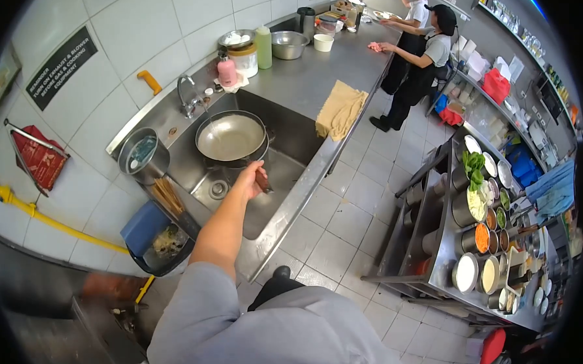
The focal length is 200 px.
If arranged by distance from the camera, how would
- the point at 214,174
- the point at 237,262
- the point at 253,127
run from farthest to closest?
the point at 214,174 → the point at 253,127 → the point at 237,262

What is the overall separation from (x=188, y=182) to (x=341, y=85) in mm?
917

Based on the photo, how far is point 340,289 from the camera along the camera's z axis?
1336 mm

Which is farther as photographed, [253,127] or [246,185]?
[253,127]

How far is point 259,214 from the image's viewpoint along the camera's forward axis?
1.06 meters

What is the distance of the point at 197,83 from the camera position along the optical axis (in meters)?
0.78

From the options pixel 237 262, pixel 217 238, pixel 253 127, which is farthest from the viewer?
pixel 253 127

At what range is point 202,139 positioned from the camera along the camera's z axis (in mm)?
788

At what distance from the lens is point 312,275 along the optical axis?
1369mm

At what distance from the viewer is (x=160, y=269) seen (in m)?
0.80

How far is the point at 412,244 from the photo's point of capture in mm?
964

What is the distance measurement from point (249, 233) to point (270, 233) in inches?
15.79

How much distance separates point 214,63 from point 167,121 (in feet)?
1.16

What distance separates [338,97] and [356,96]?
0.09m

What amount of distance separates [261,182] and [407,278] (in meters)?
0.89

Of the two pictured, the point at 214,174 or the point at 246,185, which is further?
the point at 214,174

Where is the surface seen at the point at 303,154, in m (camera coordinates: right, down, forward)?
(0.067, -0.151, 1.103)

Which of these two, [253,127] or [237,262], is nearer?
[237,262]

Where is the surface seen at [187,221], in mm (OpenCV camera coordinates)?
(-319, 121, 553)

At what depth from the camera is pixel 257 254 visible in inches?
22.10

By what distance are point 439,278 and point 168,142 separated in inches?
49.08

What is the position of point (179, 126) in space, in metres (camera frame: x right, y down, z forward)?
(-0.489, -0.243, 0.758)

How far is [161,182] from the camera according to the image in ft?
1.92
